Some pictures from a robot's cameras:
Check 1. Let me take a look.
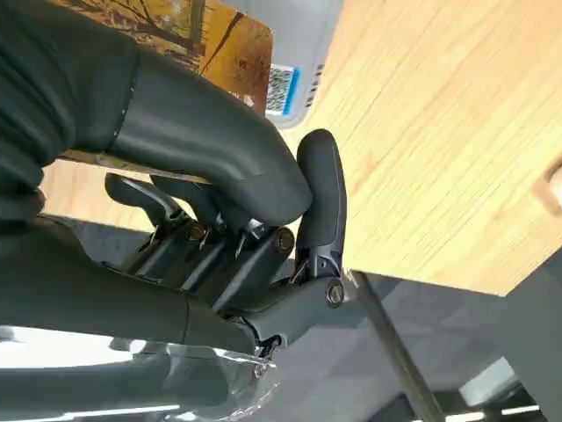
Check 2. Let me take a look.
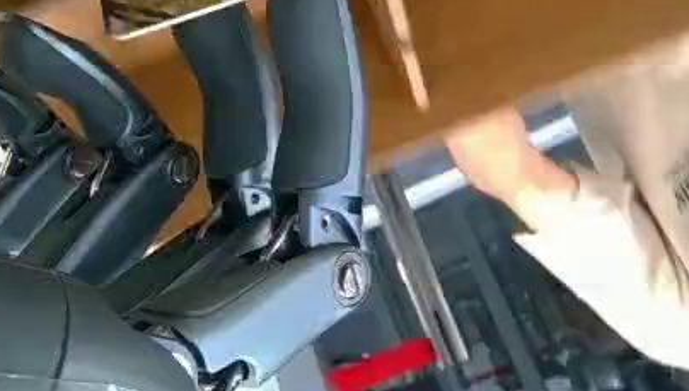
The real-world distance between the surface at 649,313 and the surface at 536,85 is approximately 23.3 inches.
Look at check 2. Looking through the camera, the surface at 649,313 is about 30.4 inches away.
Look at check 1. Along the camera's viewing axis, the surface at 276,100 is 8.5 inches out.
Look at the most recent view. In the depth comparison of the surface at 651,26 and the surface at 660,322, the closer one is the surface at 651,26.
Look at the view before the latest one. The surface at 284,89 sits 8.4 inches from the camera.
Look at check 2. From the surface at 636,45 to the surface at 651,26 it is 0.3 inches.
